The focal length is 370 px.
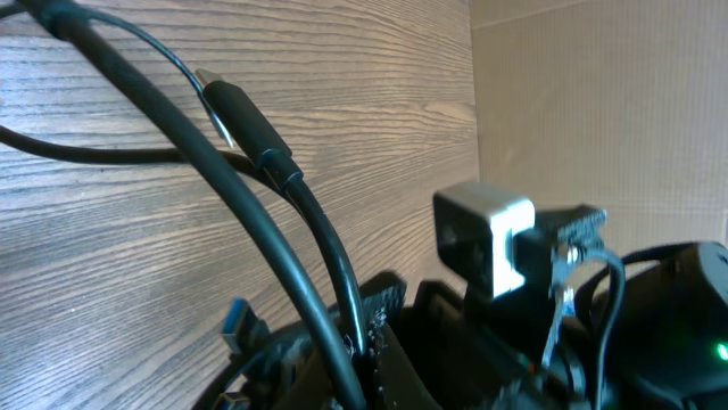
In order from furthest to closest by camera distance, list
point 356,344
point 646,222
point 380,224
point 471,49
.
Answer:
point 471,49
point 646,222
point 380,224
point 356,344

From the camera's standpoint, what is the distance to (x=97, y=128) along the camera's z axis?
23.6 centimetres

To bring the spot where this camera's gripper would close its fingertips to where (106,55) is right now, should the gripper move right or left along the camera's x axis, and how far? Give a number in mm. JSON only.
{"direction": "left", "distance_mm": 51}

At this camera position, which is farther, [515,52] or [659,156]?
[515,52]

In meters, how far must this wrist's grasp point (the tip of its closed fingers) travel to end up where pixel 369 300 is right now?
0.096

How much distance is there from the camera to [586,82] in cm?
68.9

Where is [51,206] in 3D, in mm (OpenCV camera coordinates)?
(-187, 1, 218)

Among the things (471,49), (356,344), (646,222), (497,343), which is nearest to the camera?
(356,344)

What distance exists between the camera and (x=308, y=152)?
394 mm

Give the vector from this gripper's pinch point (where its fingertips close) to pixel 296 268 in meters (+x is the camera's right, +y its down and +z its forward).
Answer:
(-0.012, -0.022, -0.026)

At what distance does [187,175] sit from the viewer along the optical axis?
28.5 cm

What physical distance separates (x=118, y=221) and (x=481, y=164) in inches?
29.19

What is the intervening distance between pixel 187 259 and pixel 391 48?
1.310 feet

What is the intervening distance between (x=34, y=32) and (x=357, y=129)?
0.311m

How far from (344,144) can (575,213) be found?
321 millimetres

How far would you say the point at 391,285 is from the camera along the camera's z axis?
0.199 m

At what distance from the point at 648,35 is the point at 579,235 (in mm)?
689

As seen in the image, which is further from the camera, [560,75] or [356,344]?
[560,75]

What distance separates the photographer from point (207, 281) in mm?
301

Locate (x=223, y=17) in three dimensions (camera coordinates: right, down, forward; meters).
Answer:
(-0.119, -0.157, 0.308)

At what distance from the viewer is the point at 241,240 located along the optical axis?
0.328 m

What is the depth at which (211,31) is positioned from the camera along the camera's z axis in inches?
11.78

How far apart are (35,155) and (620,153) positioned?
0.821m

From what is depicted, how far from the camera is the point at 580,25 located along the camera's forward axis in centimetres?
67.4

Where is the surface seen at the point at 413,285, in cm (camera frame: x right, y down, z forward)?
(7.7, 12.7, 59.0)

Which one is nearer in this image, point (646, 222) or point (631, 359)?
point (631, 359)

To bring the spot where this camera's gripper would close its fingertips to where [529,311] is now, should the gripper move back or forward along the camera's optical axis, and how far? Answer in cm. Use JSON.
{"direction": "forward", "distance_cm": 5.9}
